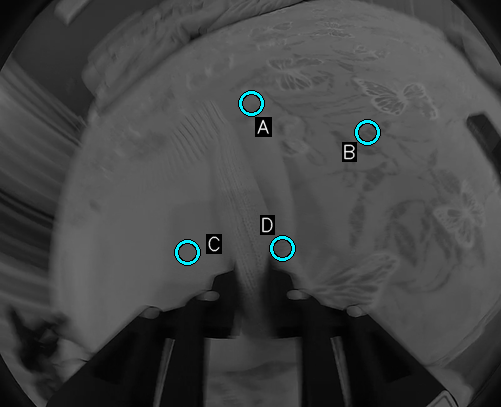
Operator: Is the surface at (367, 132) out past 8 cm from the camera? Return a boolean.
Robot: true
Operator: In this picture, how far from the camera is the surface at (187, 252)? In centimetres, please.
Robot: The camera is 17.4 cm from the surface at (187, 252).
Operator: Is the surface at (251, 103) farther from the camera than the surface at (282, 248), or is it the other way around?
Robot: It would be the surface at (251, 103).
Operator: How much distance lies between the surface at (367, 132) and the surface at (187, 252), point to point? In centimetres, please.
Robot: About 21.3 cm, straight-line.
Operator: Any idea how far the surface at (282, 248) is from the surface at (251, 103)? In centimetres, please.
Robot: They're about 20.3 cm apart.
